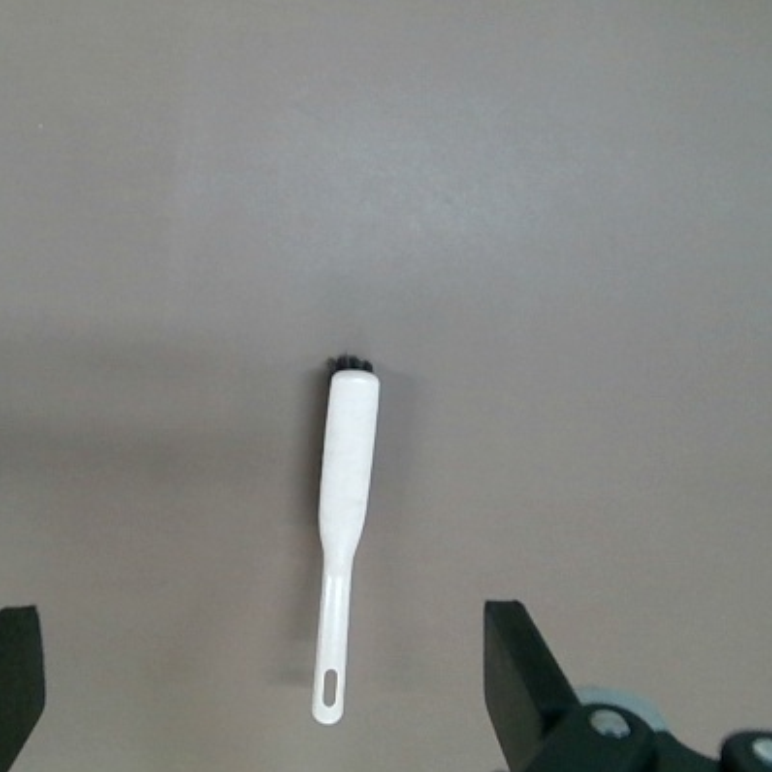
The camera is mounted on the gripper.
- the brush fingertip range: 17.2 inches
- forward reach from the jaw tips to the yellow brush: no yellow brush in this image
